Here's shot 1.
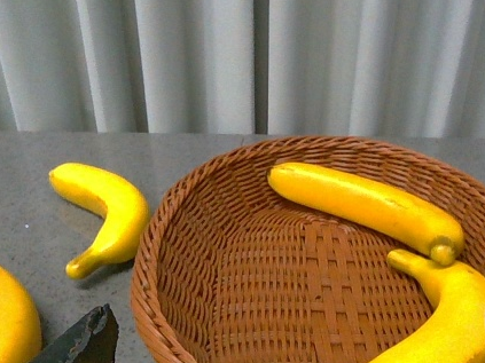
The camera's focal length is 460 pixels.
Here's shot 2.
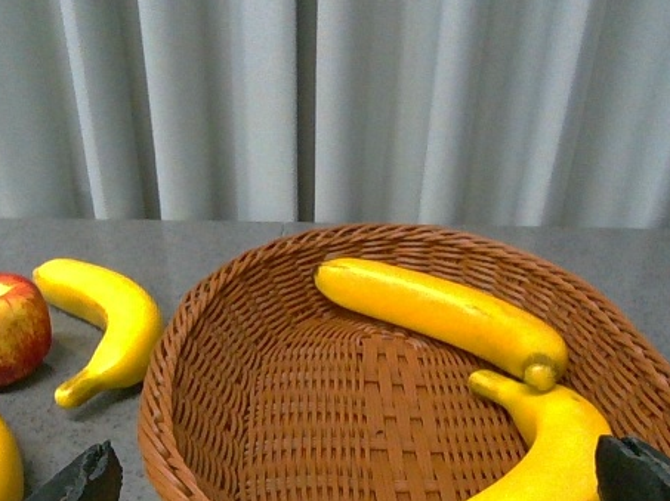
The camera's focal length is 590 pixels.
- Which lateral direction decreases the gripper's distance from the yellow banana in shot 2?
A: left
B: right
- B
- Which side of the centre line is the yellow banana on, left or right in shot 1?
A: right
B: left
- A
